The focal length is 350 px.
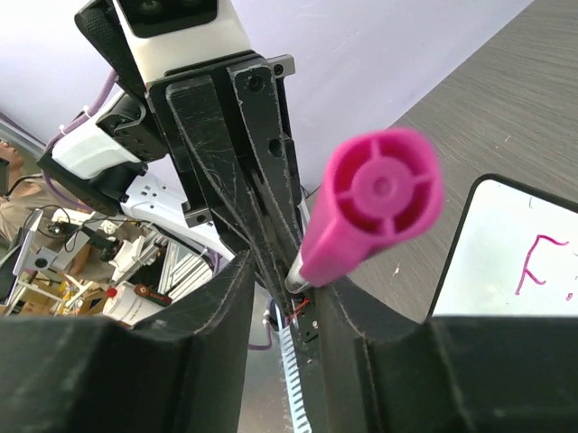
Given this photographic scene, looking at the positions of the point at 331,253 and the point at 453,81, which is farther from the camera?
the point at 453,81

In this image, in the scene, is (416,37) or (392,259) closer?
(392,259)

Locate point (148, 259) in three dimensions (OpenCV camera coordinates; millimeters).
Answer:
(-551, 168, 1369)

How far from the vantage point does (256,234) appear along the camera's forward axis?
6.88 inches

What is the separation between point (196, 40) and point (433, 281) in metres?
0.401

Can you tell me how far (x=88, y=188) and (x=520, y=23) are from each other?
2.476ft

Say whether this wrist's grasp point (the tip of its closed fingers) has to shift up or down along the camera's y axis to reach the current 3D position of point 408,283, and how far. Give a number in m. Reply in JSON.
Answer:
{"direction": "down", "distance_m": 0.074}

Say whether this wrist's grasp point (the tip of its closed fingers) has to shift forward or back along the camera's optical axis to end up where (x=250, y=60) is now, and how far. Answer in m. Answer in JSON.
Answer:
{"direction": "forward", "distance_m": 0.025}

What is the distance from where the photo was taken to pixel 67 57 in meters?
0.631

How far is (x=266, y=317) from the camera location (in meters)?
0.649

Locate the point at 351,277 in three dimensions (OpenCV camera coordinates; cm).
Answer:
(9.7, 9.7, 56.0)

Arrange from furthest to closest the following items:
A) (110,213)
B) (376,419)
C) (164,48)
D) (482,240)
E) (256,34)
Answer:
(256,34) > (110,213) > (482,240) > (164,48) > (376,419)

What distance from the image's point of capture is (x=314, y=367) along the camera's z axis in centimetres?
50.4

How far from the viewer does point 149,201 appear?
1.631 feet

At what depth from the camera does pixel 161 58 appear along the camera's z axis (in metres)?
0.173

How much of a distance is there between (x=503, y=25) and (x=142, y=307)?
94.0cm

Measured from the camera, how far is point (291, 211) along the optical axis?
0.178 meters

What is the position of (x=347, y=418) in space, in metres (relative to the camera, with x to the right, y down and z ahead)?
(0.012, 0.043, 0.074)

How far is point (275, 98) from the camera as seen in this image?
0.175 meters

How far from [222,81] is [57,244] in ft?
2.631

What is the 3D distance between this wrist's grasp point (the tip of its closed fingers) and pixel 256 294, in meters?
0.590

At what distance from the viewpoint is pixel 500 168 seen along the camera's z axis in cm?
47.9

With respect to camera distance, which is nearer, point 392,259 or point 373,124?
point 392,259

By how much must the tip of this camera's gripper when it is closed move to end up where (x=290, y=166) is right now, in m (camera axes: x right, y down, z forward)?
(0.003, -0.048, 0.064)

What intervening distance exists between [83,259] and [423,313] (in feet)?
4.389

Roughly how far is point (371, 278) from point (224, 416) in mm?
473

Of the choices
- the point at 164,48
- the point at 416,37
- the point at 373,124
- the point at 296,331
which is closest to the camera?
the point at 164,48
